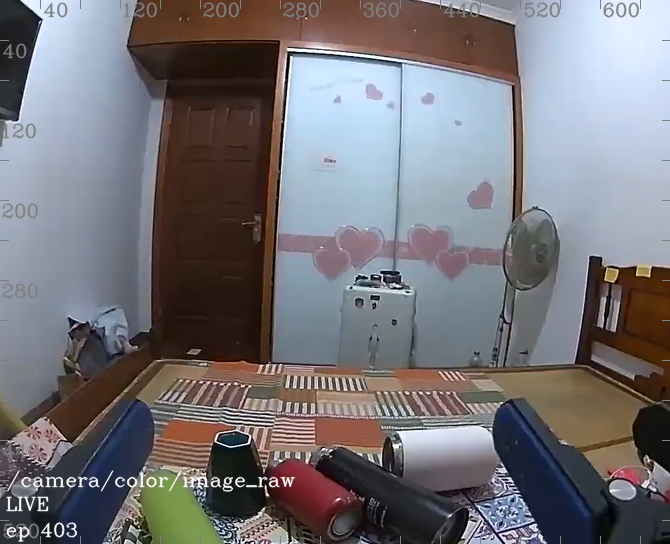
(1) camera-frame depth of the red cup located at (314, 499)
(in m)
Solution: Roughly 0.37 m.
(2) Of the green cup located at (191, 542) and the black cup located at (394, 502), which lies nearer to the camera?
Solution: the green cup
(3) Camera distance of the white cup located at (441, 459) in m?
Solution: The camera is 0.44 m from the white cup located at (441, 459).
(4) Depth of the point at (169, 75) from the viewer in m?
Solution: The point at (169, 75) sits about 2.61 m away.
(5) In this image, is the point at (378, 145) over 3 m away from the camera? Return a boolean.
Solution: False
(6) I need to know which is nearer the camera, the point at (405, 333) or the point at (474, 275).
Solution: I'd say the point at (405, 333).
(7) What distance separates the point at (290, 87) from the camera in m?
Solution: Close to 2.25 m.
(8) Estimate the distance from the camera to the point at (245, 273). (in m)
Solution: The point at (245, 273) sits about 2.90 m away.
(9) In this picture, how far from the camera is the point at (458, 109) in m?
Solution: Around 2.33 m.
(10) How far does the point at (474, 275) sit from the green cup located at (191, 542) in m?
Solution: Approximately 2.38 m.
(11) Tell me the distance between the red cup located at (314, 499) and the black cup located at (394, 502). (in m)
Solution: Best guess: 0.08 m.
